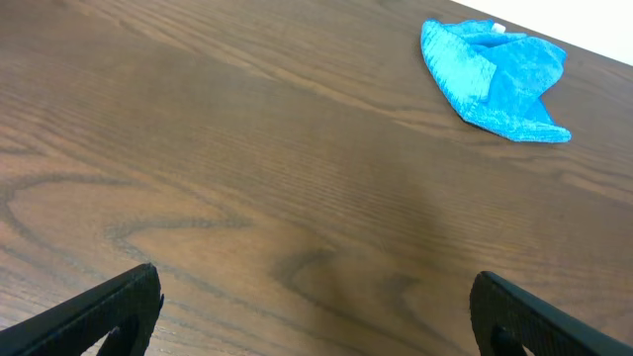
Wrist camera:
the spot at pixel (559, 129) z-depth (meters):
0.411
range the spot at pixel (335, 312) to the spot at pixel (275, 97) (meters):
0.236
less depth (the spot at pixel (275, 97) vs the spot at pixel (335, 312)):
spot at pixel (335, 312)
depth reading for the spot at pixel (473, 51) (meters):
0.458
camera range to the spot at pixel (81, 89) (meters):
0.319
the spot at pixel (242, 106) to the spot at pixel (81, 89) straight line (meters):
0.159
